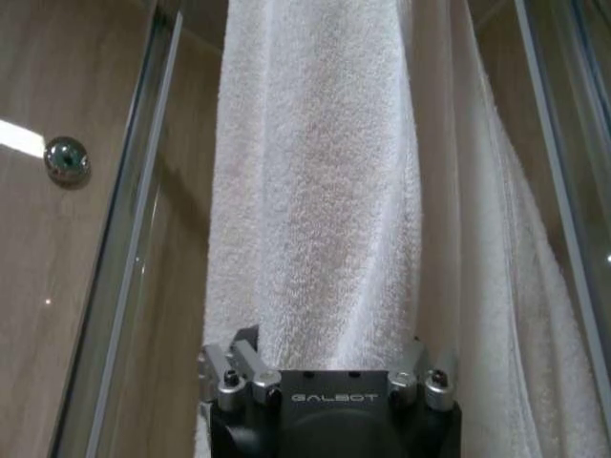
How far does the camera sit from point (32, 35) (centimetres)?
Point (32, 35) sits about 81.6 cm away.
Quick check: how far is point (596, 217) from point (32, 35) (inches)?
47.5 in or so.
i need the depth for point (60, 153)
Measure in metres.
It's roughly 0.791 m from the lens.
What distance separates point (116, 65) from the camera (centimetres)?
90.8 cm.
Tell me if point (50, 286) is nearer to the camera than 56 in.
Yes
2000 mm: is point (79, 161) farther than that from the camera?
No
